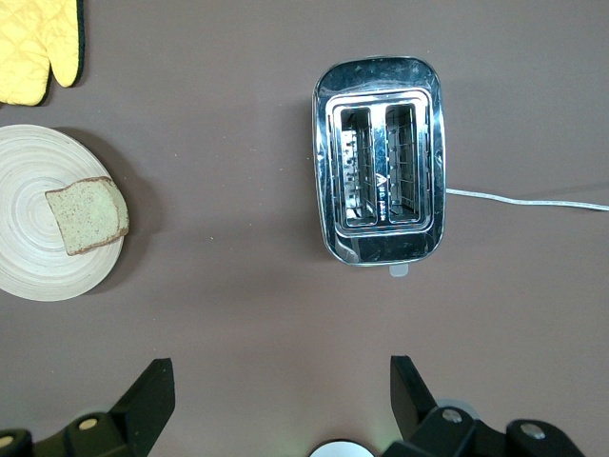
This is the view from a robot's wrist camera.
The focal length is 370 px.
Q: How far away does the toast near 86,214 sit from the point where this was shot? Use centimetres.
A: 61 centimetres
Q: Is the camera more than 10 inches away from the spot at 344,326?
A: Yes
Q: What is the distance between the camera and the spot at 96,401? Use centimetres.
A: 73 centimetres
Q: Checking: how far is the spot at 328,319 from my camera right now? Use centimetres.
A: 67 centimetres
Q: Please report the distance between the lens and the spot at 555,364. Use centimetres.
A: 66 centimetres
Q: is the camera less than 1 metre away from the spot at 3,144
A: Yes
